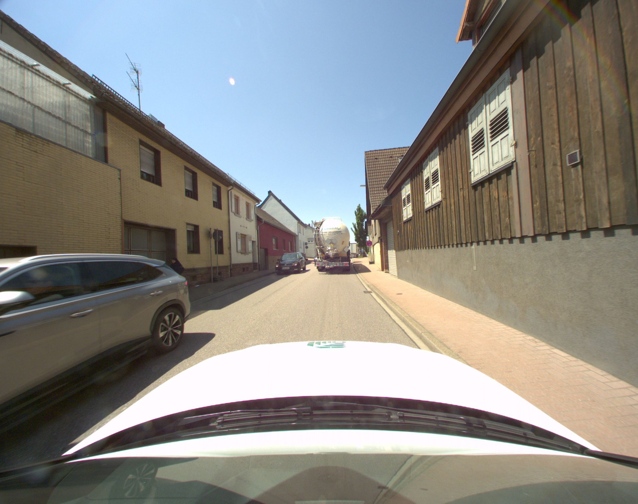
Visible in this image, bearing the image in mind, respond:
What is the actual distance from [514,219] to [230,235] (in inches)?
598

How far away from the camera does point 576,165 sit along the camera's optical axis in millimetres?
2596

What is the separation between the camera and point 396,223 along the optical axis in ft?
35.6

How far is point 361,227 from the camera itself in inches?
1763

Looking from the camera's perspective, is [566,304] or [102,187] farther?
[102,187]

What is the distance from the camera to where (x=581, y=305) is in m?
2.68

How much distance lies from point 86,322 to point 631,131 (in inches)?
223

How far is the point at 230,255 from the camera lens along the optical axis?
618 inches

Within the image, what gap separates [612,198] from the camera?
7.56 ft

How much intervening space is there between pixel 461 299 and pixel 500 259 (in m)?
1.71

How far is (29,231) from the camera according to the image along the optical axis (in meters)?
5.33

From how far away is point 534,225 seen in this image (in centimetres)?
324

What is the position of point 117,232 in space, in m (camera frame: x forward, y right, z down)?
(7.50, -6.47, -0.57)

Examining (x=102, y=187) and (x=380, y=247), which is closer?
(x=102, y=187)

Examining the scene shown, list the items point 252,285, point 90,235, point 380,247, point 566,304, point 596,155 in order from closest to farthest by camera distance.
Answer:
point 596,155 < point 566,304 < point 90,235 < point 252,285 < point 380,247

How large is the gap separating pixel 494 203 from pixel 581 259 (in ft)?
5.25

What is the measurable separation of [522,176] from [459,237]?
6.63 feet

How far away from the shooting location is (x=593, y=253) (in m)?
2.52

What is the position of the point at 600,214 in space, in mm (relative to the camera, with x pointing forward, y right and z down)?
(2414, 2806, -363)

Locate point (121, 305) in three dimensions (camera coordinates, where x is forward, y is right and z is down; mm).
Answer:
(3048, -2584, 687)

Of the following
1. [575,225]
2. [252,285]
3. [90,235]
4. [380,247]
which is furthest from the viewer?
[380,247]

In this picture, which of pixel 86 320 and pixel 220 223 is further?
pixel 220 223

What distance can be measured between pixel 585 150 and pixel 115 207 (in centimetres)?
1050
